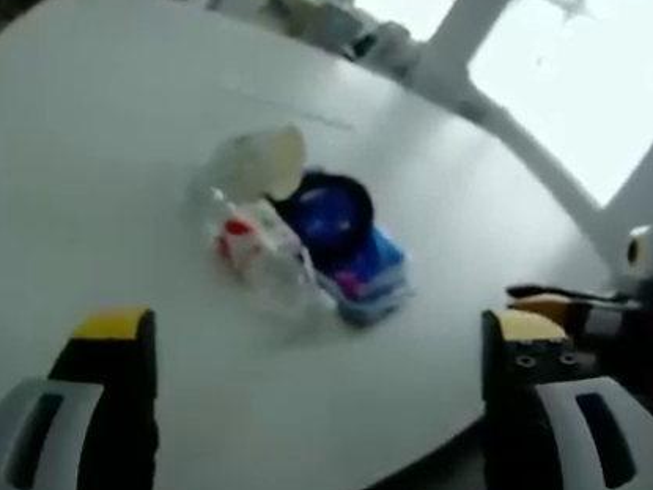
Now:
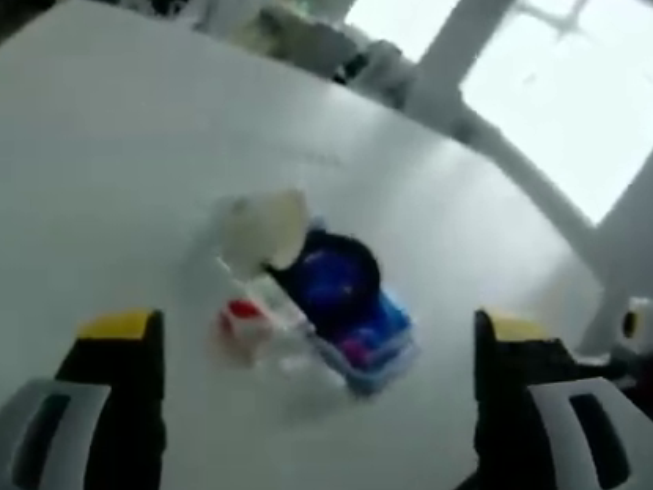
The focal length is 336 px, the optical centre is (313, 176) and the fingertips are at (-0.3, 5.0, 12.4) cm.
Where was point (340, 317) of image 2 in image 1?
[336, 251]
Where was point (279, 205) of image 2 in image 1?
[278, 142]
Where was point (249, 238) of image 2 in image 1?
[248, 169]
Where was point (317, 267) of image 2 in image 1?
[314, 203]
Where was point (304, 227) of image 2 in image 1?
[302, 165]
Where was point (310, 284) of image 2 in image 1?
[308, 219]
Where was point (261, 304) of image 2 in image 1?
[258, 227]
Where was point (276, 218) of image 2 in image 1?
[275, 153]
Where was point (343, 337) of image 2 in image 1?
[339, 270]
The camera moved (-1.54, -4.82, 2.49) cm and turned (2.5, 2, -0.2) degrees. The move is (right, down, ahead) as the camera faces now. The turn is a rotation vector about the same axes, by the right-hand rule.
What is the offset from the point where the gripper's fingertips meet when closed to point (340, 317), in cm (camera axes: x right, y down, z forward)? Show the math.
Same point in image 1: (336, 251)
Lens distortion: too large to triangulate
Estimated depth ≈ 30.8 cm
Right of the camera ≈ 2.7 cm
Down from the camera ≈ 13.8 cm
From the fingertips = (right, down, depth) − fingertips = (2.7, 13.8, 30.8) − (-0.3, 5.0, 12.4) = (3.0, 8.8, 18.4) cm
Between the fingers? no
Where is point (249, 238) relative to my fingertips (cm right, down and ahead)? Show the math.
Same point in image 1: (248, 169)
Lens distortion: small
With the camera's turn undone = (248, 169) rotated by (-2.5, -2, 0.2) degrees = (236, 183)
Disparity in y = 183 − 238 = -55 px
Pixels from centre = 183 − 176 = 7 px
Depth = (focal length × move down − pixels from centre × move ahead) ÷ disparity = (336 × (-4.82) − 7 × 2.49) ÷ (-55) = (-1619.52 − 17.43) ÷ (-55) = -1636.95 ÷ (-55) = 29.8 cm
Right of the camera ≈ -5.8 cm
Down from the camera ≈ 5.6 cm
From the fingertips = (right, down, depth) − fingertips = (-5.8, 5.6, 29.8) − (-0.3, 5.0, 12.4) = (-5.5, 0.6, 17.4) cm
Between the fingers? no
